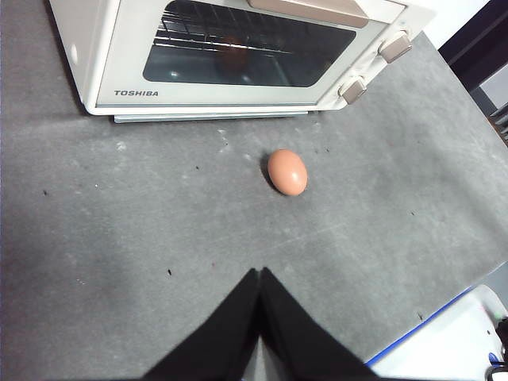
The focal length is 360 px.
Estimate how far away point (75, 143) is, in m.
0.34
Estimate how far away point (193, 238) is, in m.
0.35
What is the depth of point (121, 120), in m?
0.35
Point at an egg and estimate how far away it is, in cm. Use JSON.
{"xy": [286, 167], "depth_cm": 42.3}
